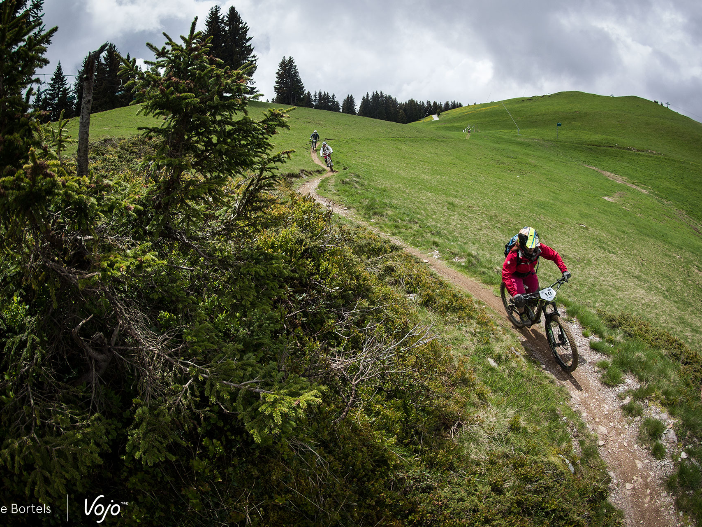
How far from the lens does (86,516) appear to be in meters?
4.87

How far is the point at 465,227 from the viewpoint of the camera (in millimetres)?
20260

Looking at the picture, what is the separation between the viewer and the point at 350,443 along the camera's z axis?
5.67 meters

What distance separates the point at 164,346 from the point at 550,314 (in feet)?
29.4

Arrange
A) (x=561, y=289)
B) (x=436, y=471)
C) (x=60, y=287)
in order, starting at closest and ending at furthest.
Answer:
1. (x=60, y=287)
2. (x=436, y=471)
3. (x=561, y=289)

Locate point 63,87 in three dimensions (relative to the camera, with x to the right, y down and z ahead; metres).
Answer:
(-47.66, -29.12, 61.62)

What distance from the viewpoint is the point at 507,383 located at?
27.1ft

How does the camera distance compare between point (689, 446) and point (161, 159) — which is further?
point (689, 446)

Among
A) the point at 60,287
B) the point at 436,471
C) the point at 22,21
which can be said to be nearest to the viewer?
the point at 22,21

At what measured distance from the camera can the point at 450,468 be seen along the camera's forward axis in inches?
240

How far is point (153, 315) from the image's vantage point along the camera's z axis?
18.3ft

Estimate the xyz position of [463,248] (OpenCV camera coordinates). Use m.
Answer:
(5.18, -0.70, 16.66)

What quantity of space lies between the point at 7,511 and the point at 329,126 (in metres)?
49.2

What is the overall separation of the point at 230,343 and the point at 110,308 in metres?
1.65

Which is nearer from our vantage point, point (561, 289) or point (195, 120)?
point (195, 120)

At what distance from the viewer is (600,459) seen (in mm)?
7329

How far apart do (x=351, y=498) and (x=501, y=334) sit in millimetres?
6400

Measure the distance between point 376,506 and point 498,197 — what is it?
27.6 metres

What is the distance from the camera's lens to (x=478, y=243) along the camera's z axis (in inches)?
719

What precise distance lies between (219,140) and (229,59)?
6740cm

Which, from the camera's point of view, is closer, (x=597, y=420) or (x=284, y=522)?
(x=284, y=522)

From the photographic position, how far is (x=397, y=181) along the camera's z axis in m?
26.2

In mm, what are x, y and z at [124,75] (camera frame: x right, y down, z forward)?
(-2974, -2468, 4865)
